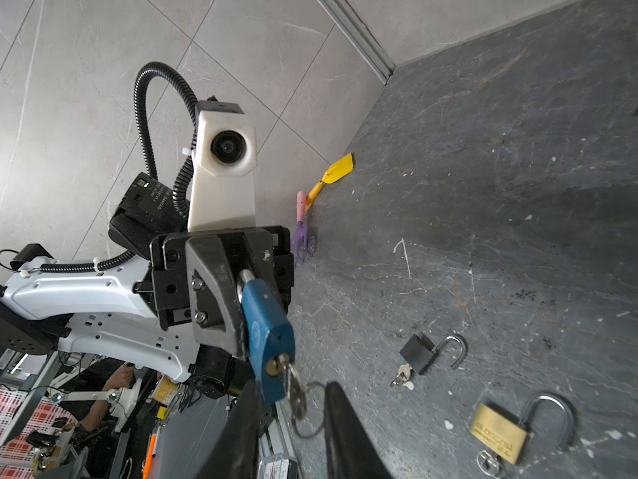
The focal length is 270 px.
Depth comparison between the spot at pixel (399,414) and the blue padlock at (266,332): which is farther?

Checking the spot at pixel (399,414) against the blue padlock at (266,332), the farther from the camera turns out to be the spot at pixel (399,414).

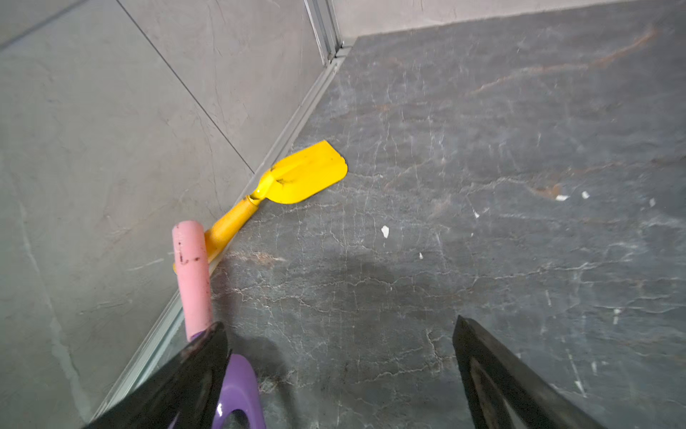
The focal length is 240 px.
Depth comparison between the spot at pixel (534,41) and the pink-handled purple fork at (192,274): which is farther?

Checking the spot at pixel (534,41) against the pink-handled purple fork at (192,274), the farther from the camera turns out to be the spot at pixel (534,41).

